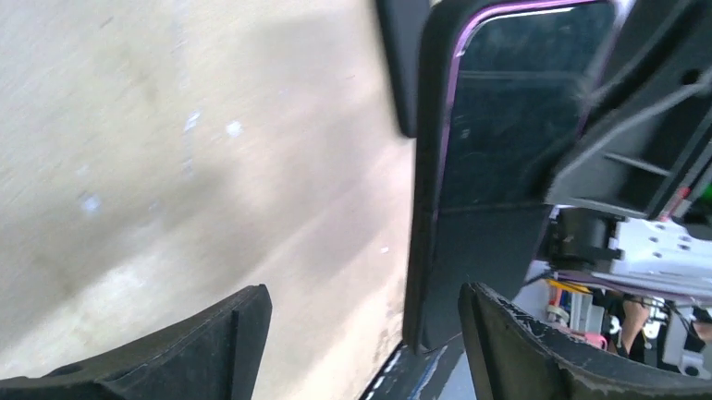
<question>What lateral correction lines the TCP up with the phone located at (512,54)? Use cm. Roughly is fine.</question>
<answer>4 right</answer>
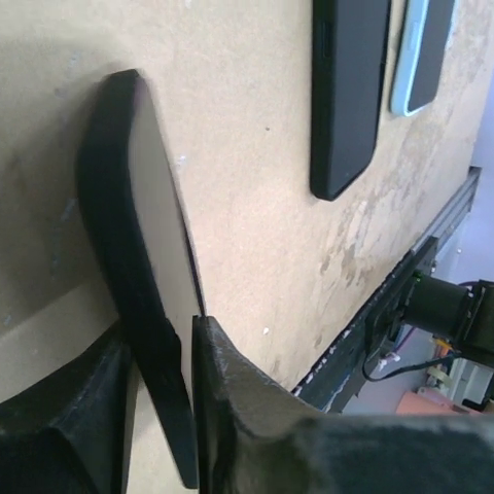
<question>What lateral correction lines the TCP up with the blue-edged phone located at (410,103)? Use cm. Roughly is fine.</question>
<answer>17 right</answer>
